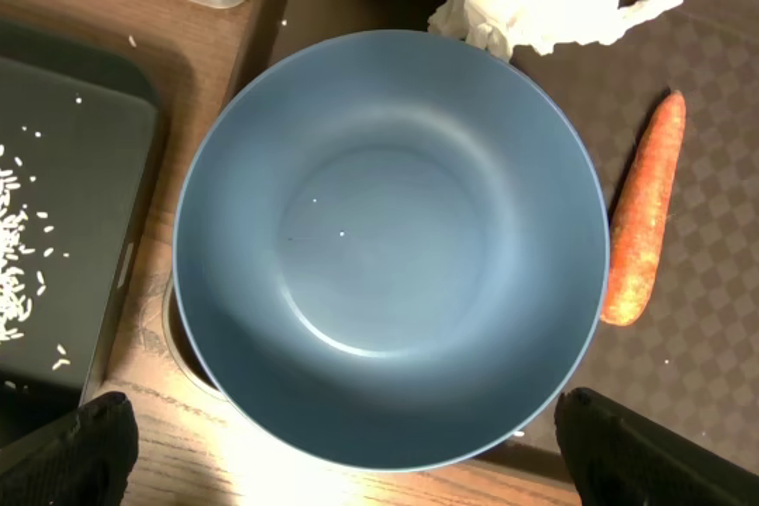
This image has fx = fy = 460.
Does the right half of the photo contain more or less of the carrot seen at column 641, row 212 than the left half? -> more
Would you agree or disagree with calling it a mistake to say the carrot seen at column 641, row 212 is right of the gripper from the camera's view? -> disagree
